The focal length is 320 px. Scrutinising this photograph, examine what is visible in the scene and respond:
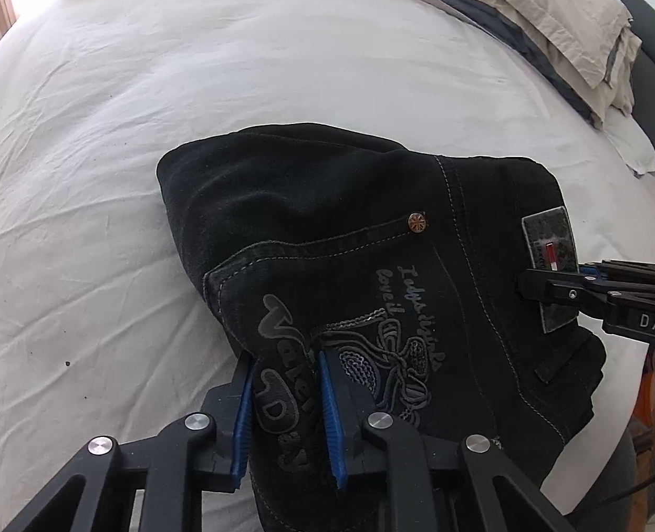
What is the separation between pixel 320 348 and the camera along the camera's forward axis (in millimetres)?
128

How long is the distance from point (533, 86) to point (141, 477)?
88.9 centimetres

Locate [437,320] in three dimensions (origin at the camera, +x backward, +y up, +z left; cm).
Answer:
(-15.5, -2.7, -5.6)

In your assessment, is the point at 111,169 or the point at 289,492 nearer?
the point at 289,492

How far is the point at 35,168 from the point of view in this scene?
0.506 ft

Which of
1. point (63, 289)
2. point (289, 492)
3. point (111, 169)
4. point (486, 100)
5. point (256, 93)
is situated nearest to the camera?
point (289, 492)

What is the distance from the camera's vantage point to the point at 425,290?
15.8 centimetres

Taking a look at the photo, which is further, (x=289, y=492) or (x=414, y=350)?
(x=414, y=350)

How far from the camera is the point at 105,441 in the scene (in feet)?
0.194

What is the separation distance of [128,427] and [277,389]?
0.080m

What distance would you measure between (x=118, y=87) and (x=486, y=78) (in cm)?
56.3

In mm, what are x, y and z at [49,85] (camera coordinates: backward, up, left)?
(-206, 202, 288)

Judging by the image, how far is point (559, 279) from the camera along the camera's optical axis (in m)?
0.151

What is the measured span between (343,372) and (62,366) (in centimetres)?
13.8

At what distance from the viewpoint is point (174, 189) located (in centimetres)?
14.7

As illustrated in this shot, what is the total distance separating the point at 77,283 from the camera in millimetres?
134

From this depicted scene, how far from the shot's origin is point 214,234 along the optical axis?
129mm
